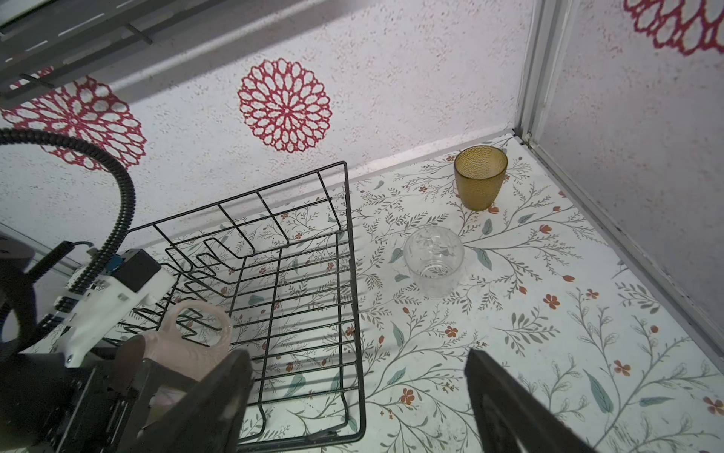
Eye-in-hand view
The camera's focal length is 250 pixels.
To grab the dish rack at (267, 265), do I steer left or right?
Left, judging by the image.
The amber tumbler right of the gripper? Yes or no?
yes
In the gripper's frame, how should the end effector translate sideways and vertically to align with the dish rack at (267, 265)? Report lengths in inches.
Shift 6.7 in left and 8.0 in down.
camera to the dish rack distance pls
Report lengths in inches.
Close to 19.1 in.
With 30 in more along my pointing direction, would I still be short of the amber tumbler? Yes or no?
no
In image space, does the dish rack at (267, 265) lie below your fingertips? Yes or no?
No.
